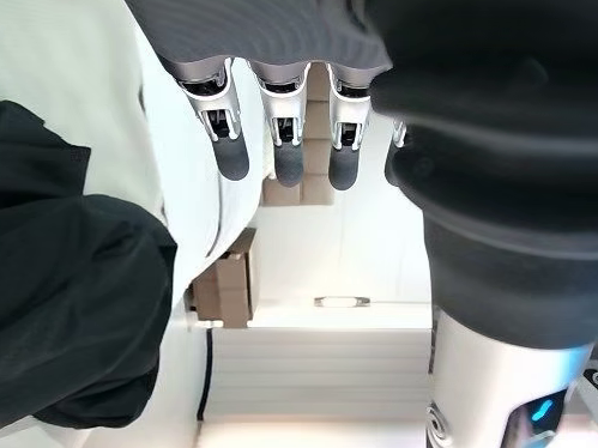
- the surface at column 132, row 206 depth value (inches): 15.4
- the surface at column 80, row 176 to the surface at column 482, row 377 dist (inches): 15.0
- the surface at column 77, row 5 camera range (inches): 14.5
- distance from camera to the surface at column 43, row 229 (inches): 10.7
